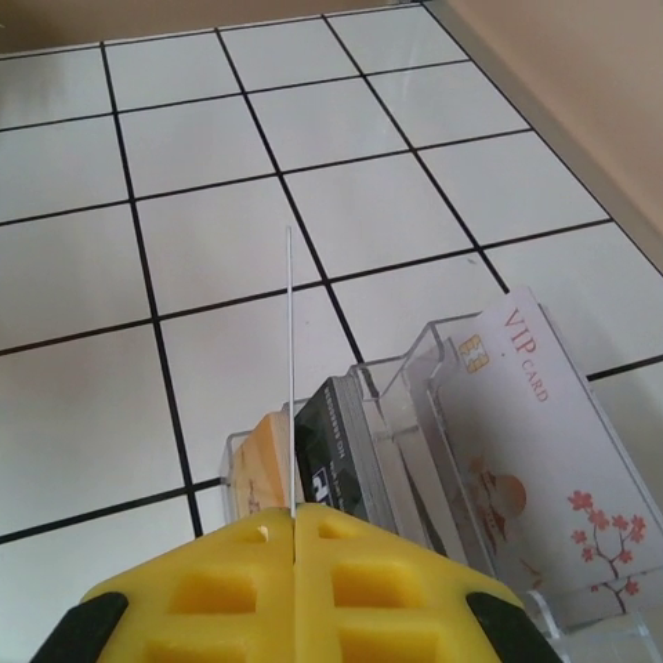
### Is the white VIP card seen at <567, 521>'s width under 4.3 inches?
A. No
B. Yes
B. Yes

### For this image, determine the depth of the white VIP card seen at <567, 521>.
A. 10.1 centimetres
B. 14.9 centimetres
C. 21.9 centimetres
B. 14.9 centimetres

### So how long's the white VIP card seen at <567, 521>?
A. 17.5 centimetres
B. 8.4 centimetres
B. 8.4 centimetres

